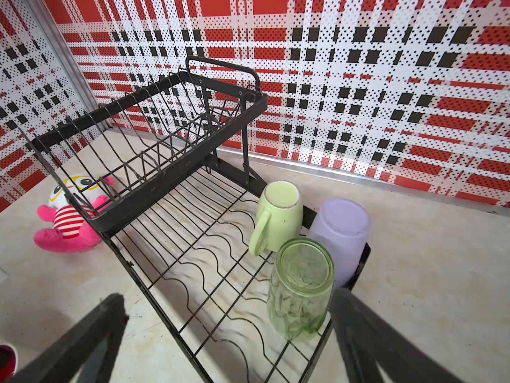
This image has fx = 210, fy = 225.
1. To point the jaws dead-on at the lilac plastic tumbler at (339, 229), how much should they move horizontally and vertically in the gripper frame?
right 14.0 centimetres and down 7.5 centimetres
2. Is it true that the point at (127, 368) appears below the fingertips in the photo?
yes
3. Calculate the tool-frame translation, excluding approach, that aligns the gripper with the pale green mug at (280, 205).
right 8.2 centimetres and down 8.4 centimetres
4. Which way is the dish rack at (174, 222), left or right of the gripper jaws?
left
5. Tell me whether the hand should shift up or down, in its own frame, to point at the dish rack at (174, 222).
down
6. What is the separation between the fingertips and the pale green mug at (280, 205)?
25.7 centimetres
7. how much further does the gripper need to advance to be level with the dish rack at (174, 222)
33.2 centimetres
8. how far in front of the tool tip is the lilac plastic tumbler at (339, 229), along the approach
15.7 centimetres
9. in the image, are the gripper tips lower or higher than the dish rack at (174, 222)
lower
